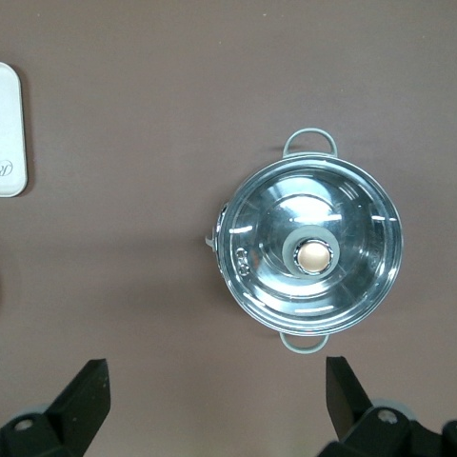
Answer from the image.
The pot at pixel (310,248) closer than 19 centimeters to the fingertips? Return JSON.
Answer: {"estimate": false}
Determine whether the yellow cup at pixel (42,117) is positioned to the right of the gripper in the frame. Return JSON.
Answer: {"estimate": null}
